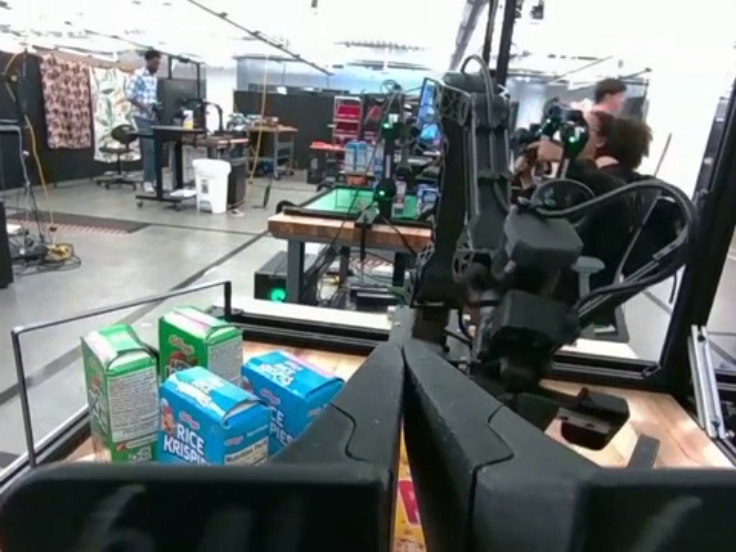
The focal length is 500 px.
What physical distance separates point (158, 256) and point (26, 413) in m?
3.447

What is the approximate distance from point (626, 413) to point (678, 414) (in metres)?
0.361

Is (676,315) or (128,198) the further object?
(128,198)

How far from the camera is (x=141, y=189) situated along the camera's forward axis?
523.9 centimetres

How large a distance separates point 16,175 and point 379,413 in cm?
459.7

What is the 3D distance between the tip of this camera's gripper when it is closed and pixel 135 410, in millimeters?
322

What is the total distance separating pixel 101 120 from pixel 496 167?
16.734 feet

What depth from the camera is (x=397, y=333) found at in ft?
2.556

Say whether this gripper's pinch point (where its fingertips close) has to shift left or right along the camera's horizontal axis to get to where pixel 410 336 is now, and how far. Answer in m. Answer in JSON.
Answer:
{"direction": "right", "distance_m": 0.056}

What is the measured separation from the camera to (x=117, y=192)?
527.1cm

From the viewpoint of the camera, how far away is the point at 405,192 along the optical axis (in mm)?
2062

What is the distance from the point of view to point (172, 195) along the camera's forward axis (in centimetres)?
506.2

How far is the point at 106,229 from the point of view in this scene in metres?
4.173

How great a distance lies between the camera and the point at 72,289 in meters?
2.972

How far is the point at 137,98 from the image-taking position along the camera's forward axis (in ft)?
15.430

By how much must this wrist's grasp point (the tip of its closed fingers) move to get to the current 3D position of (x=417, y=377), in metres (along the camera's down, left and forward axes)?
(-0.002, 0.000, -0.024)

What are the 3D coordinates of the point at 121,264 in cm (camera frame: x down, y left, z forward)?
(-7.9, 169.5, 337.9)

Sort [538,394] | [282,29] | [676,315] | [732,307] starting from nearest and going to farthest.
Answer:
[538,394]
[676,315]
[732,307]
[282,29]

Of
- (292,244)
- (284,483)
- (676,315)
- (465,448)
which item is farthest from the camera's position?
(292,244)

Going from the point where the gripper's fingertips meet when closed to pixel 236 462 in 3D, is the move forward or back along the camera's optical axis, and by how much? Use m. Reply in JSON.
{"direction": "forward", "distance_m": 0.194}

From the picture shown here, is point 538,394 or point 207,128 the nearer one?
point 538,394

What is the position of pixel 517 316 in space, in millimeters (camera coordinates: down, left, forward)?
(32, -116, 389)

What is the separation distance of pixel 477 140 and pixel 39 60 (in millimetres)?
4981

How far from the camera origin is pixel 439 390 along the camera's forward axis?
80mm

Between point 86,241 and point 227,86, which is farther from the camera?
point 227,86

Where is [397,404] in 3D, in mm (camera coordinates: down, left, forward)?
(19, -4, 75)

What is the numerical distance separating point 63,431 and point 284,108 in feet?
15.501
